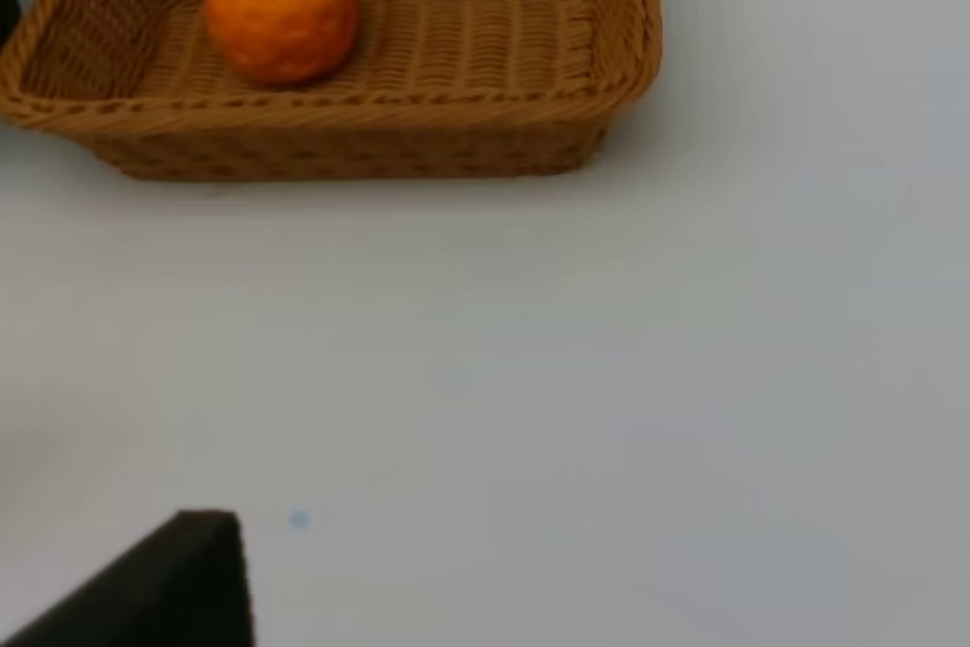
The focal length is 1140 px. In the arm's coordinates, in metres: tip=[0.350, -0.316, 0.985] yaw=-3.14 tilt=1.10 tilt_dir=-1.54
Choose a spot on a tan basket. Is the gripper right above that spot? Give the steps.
Tan basket: at (473, 137)
Spot straight below the gripper: below the image
Offset right in the image ≈ -0.075 m
Offset up in the image ≈ 0.323 m
Image right, in the arm's axes = (cos(yaw), sin(yaw)) = (cos(-3.14), sin(-3.14)) = (-1.000, -0.002)
Image up, in the arm's axes = (-sin(yaw), cos(yaw)) = (0.002, -1.000)
Move = offset right × image right + offset up × image up = -0.075 × (-1.000, -0.002) + 0.323 × (0.002, -1.000) = (0.076, -0.323) m
Goal = tip + move = (0.350, -0.316) + (0.076, -0.323) = (0.426, -0.639) m
Length of the move = √(0.076² + (-0.323)²) = 0.332 m
Lined up (within 0.02 m)? 0.332 ≥ 0.02, so no
